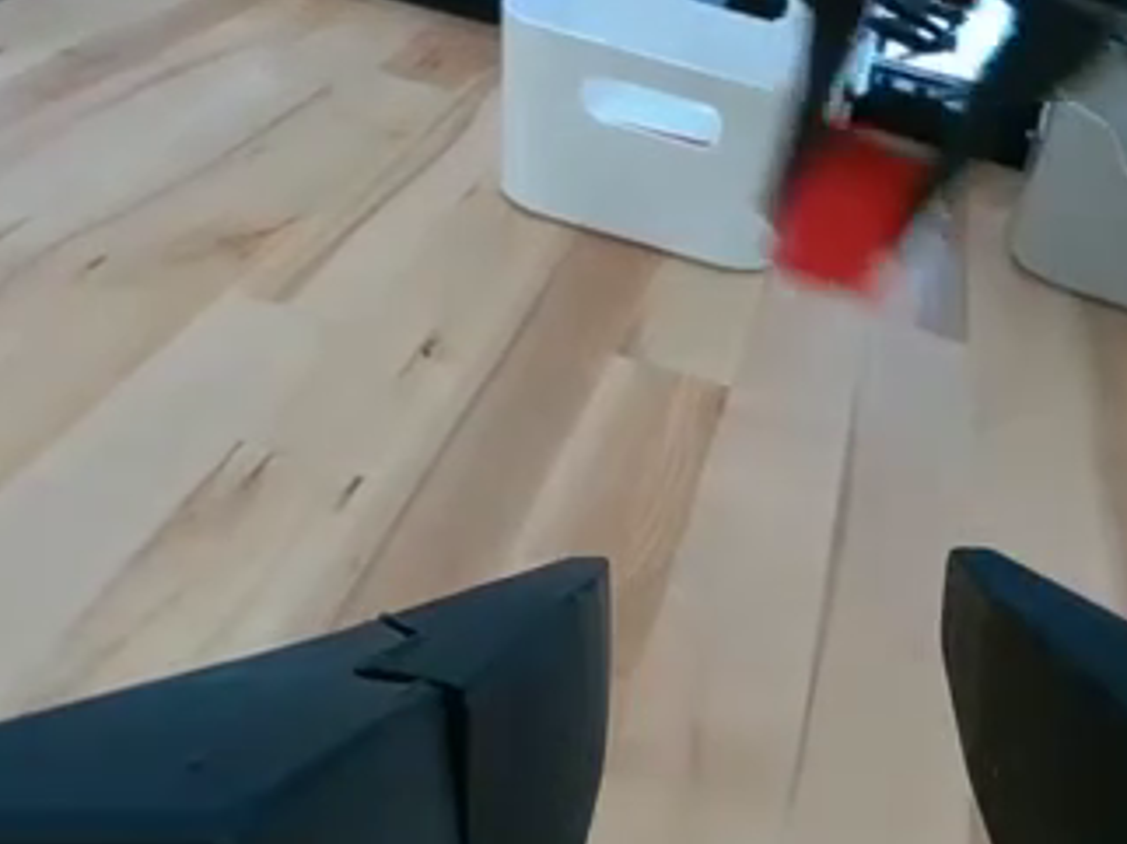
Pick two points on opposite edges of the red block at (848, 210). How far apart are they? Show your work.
Actual size ≈ 3.4 cm
Edges: (793, 181), (901, 239)
Apparent size = √((901 − 793)² + (239 − 181)²) = 123 px
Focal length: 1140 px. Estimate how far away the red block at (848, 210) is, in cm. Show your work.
Distance from the camera = focal length × actual size ÷ apparent size = 1140 × 3.4 ÷ 123 = 31.5 cm
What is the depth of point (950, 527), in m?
0.37
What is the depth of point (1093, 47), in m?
0.30
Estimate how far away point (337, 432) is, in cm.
34.7
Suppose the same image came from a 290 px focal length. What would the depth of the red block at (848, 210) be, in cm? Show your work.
Distance from the camera = focal length × actual size ÷ apparent size = 290 × 3.4 ÷ 123 = 8.0 cm
